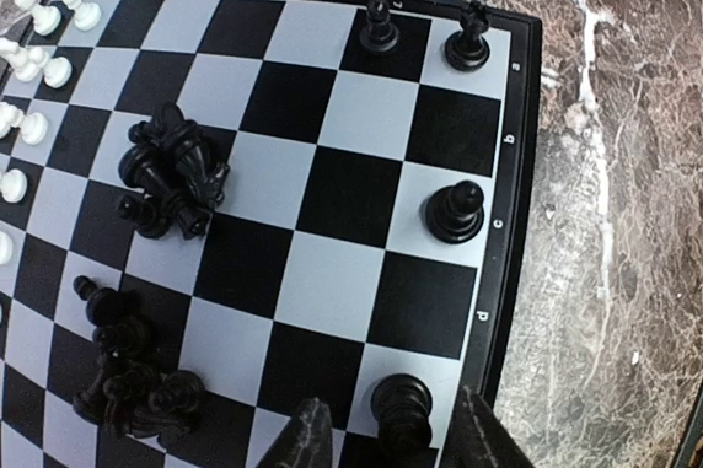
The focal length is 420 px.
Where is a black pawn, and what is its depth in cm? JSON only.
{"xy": [455, 208], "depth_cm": 13.1}
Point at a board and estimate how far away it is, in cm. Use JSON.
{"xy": [317, 289], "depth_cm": 13.6}
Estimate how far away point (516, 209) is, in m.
0.141
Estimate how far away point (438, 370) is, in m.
0.129
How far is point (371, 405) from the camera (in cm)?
12.5
